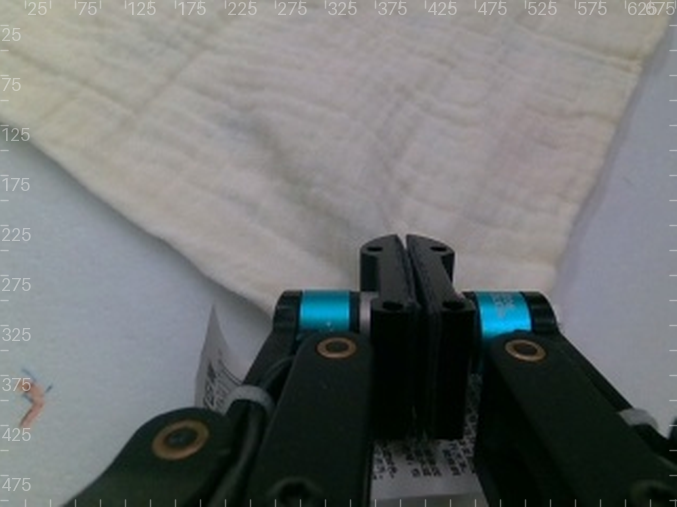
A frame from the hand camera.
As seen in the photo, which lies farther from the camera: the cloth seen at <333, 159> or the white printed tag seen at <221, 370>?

The cloth.

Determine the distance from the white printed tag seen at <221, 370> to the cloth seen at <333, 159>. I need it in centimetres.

My estimate is 7.1 cm.

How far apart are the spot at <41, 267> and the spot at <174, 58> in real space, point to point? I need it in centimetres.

Roughly 8.5 cm.

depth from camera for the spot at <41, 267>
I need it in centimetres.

Looks like 12.5 cm.

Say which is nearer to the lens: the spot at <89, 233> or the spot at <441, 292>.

The spot at <441, 292>, it seems.

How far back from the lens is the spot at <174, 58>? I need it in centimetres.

16.4 cm, roughly.

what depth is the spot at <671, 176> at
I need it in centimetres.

13.7 cm from the camera.

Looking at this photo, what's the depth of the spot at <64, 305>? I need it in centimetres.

It's about 12.0 cm away.

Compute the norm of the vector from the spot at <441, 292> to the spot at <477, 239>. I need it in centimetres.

My estimate is 5.2 cm.

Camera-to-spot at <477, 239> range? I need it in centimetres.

Roughly 12.7 cm from the viewpoint.

